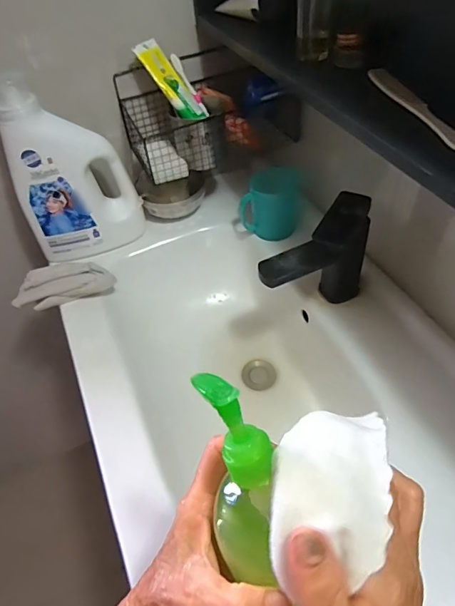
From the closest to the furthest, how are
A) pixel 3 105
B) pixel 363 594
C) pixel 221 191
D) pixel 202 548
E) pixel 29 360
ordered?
1. pixel 363 594
2. pixel 202 548
3. pixel 3 105
4. pixel 221 191
5. pixel 29 360

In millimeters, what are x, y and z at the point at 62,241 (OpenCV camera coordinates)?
(-279, -104, 733)

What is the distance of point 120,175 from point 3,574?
134.4 centimetres

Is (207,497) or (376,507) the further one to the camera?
(207,497)

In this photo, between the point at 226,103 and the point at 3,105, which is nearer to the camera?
the point at 3,105

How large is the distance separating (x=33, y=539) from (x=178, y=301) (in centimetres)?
110.2

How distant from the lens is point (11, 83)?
59.5cm

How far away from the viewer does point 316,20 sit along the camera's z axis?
513mm

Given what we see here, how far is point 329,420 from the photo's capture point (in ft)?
0.837

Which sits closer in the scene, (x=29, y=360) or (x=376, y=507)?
(x=376, y=507)

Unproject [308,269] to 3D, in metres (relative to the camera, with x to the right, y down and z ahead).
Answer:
(0.109, -0.044, 0.582)

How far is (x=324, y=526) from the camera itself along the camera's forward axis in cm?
20.3

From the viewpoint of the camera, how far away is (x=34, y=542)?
1.385 metres

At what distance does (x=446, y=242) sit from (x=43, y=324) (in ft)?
2.978

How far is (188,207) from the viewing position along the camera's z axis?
0.782 metres

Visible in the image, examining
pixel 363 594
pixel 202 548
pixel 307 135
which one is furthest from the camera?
pixel 307 135

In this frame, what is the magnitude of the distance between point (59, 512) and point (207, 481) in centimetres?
135.5

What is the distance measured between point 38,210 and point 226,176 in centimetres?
39.9

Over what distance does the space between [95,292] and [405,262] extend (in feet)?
1.633

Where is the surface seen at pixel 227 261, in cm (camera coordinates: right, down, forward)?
(0.1, -7.7, 79.8)

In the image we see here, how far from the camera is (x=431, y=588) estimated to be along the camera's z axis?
41.8 cm

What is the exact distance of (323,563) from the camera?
19.3 cm

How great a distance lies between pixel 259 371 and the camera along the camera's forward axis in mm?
751
